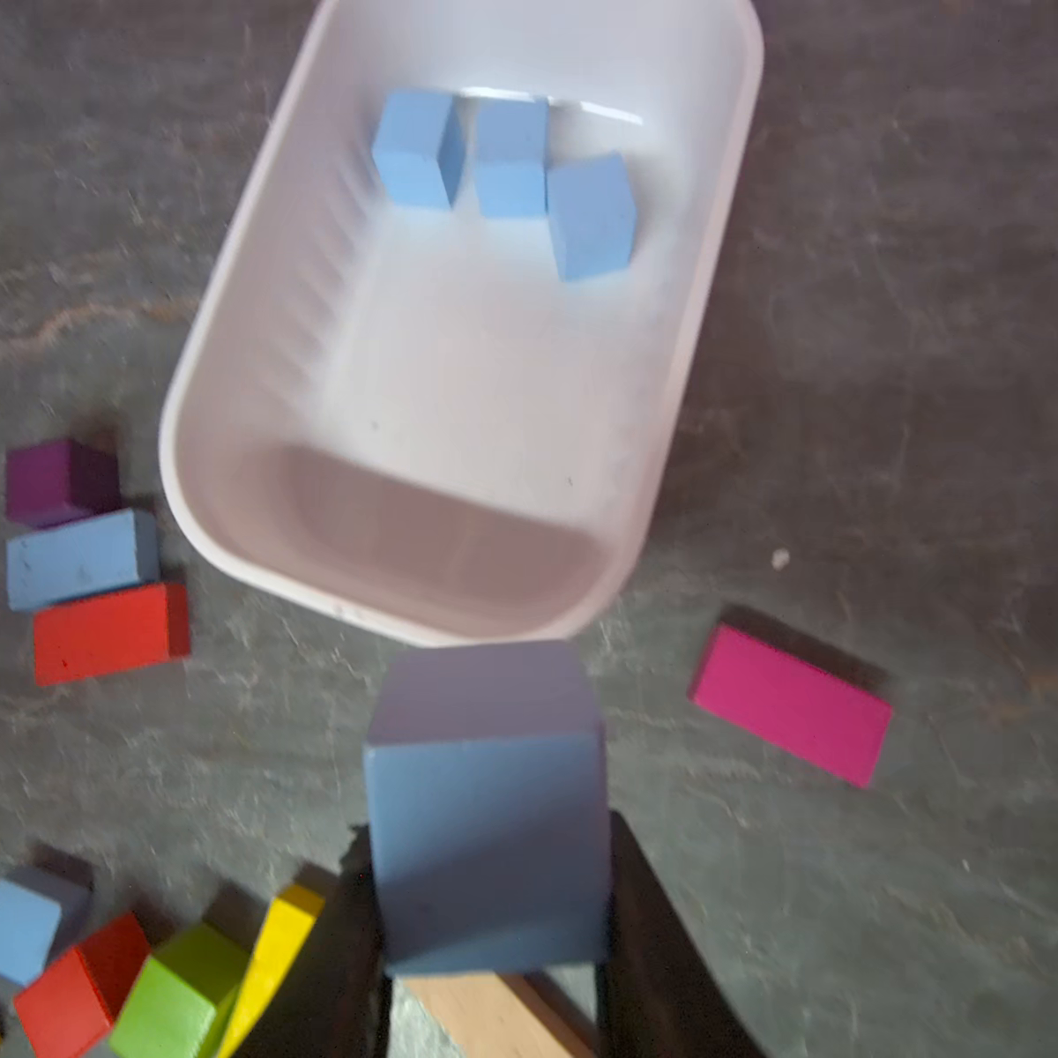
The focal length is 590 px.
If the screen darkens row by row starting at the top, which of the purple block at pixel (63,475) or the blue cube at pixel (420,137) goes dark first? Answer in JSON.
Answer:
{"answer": "the blue cube"}
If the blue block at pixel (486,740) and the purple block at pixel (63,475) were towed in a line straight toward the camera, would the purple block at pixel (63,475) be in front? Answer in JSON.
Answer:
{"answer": "no"}
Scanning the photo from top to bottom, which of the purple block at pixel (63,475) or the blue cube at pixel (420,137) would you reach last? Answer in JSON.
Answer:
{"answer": "the purple block"}
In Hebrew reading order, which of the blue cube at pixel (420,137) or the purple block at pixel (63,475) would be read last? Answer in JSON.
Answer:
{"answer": "the purple block"}
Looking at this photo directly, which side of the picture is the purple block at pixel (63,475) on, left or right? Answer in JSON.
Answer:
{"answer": "left"}
